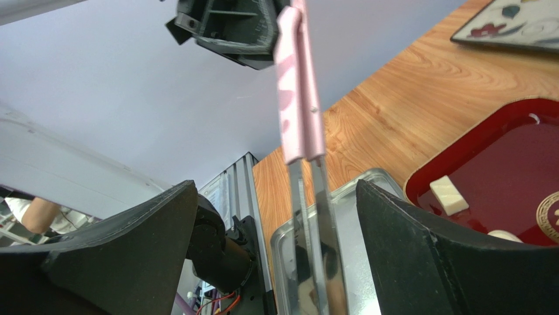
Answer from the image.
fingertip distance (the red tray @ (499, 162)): 25.8 centimetres
